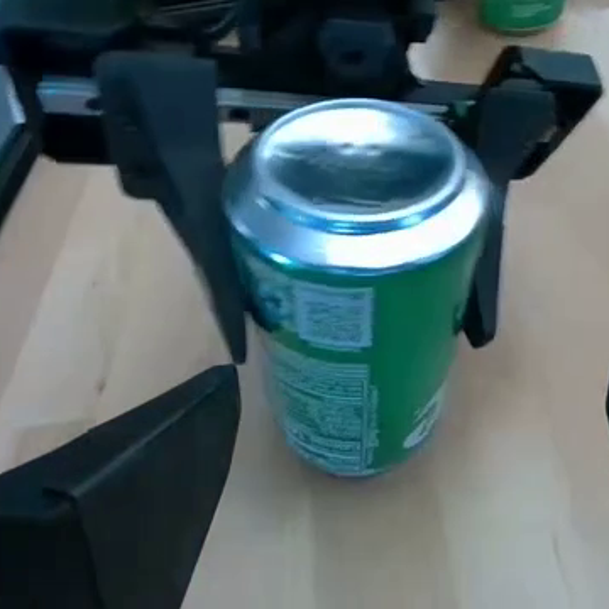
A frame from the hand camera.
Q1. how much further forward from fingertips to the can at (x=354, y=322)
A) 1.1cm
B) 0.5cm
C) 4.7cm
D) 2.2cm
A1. D

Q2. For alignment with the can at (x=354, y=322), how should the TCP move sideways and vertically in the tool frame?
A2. 1.6cm left, 0.7cm up

